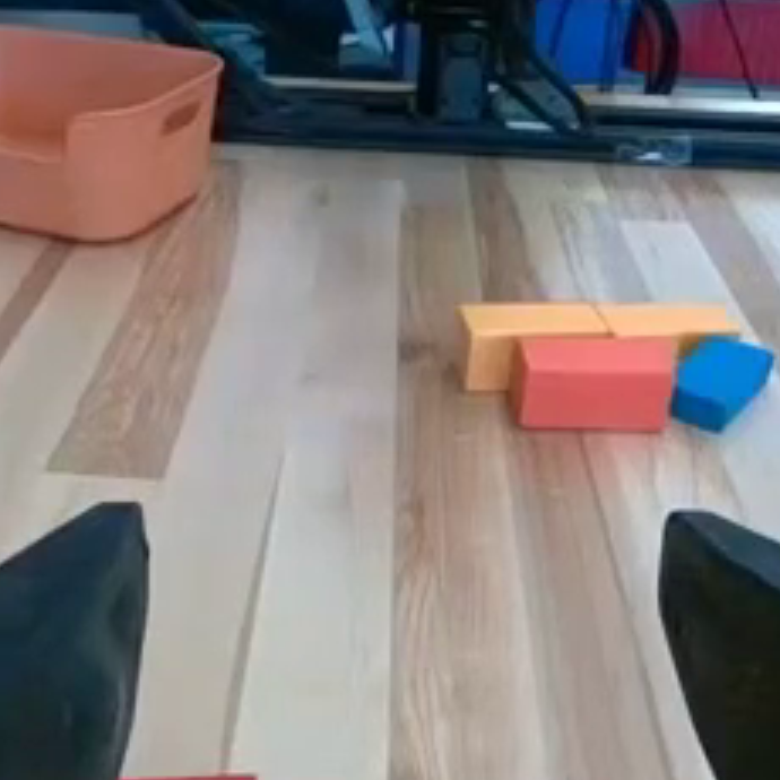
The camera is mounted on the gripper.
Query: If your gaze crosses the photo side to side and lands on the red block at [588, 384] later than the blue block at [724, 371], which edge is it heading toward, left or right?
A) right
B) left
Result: B)
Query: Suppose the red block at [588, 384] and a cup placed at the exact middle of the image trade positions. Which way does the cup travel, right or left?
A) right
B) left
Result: A)
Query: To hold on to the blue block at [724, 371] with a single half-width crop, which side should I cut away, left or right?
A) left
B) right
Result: A)
